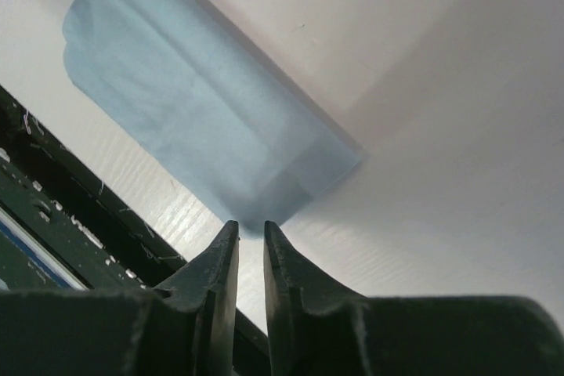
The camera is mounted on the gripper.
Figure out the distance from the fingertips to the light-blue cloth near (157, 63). 84 millimeters.
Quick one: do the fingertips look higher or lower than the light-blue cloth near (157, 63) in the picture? Lower.
